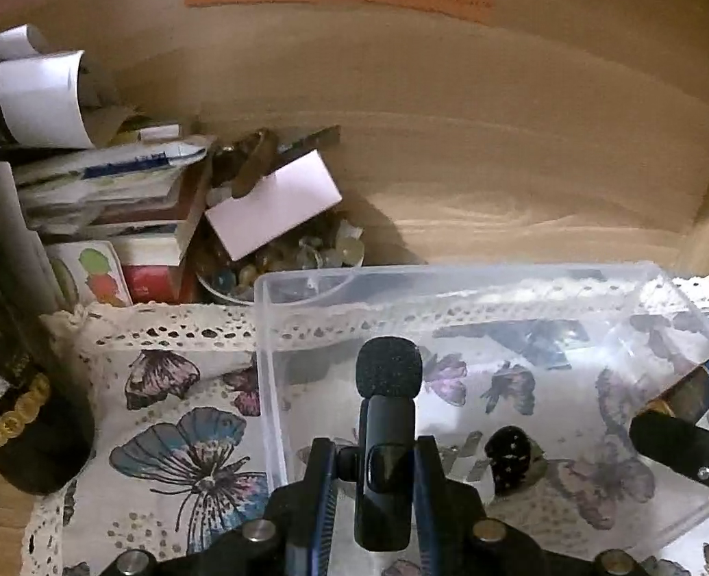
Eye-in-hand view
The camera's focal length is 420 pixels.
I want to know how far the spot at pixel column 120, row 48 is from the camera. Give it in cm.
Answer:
21.4 centimeters or so.
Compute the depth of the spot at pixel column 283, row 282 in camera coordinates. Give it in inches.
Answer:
Close to 7.6 inches.
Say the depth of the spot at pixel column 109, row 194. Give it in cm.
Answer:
Approximately 15.5 centimeters.
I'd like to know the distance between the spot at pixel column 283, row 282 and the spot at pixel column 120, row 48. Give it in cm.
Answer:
About 20.2 centimeters apart.
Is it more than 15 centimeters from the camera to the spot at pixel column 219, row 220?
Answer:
Yes
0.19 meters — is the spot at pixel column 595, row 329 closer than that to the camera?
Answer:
No
